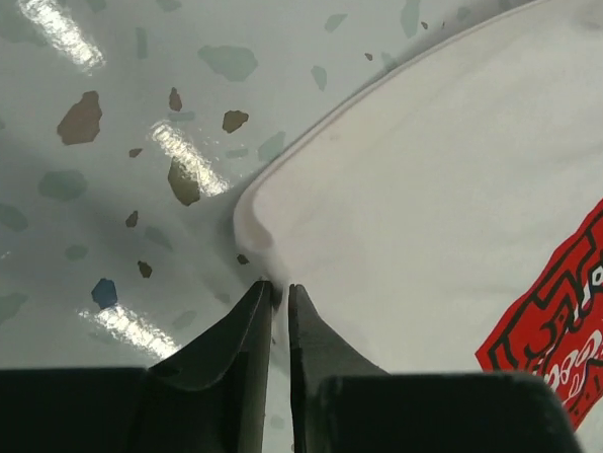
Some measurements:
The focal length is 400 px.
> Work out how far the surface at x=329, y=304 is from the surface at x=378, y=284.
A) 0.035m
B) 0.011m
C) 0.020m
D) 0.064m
A)
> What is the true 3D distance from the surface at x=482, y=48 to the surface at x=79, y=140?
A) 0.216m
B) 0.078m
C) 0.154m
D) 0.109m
A)
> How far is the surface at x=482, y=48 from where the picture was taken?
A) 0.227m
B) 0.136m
A)
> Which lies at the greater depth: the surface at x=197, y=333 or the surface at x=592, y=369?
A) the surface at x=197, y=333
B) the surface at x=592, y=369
B)
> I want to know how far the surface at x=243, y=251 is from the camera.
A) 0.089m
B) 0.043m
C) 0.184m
C)
